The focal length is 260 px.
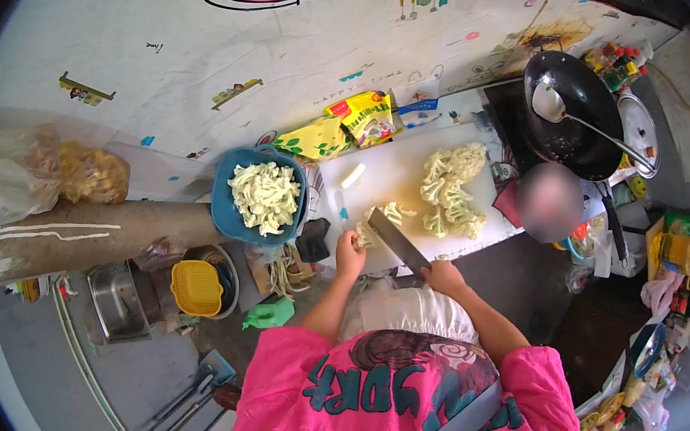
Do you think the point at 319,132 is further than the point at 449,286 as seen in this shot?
Yes

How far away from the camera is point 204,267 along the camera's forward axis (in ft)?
2.98

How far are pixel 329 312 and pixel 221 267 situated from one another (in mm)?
835

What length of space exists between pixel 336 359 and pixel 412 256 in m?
0.45

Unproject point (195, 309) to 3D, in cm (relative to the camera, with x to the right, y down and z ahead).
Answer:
(-62.5, 38.3, 91.0)

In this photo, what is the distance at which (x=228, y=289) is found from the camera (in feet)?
3.41

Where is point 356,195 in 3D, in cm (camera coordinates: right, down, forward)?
(3.0, -5.2, 68.3)

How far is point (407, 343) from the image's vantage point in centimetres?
28.7

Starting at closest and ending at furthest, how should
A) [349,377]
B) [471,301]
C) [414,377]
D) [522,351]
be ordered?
[414,377]
[349,377]
[522,351]
[471,301]

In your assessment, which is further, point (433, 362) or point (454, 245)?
point (454, 245)

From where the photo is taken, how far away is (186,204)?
0.50 meters

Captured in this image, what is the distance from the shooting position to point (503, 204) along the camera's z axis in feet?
1.97

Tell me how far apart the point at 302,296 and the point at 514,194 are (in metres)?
1.07

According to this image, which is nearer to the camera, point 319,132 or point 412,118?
point 319,132

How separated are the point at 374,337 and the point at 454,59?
21.98 inches

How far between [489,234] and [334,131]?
47.9 centimetres

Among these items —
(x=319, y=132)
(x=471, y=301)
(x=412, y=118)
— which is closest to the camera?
(x=471, y=301)

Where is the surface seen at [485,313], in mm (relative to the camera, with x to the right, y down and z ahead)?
(246, 173, 392)

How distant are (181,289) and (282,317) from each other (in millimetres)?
515

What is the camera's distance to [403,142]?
25.68 inches

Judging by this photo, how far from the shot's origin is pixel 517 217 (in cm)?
59.2

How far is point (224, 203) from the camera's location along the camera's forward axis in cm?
58.2

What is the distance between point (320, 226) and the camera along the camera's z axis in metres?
0.70
